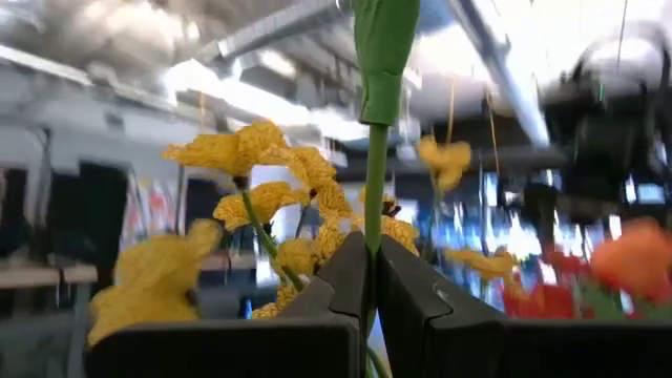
| distance camera to the spot at (399, 57) | 0.3 feet |
| lens-to-spot at (69, 278) distance | 6.8 feet |
| the spot at (233, 86) camera range | 9.9 feet |
| the spot at (148, 47) vs the spot at (288, 80) closest | the spot at (148, 47) |
| deeper of the spot at (140, 55) and the spot at (59, 277) | the spot at (140, 55) |
| the spot at (233, 86) → the spot at (140, 55) length | 2.6 feet |
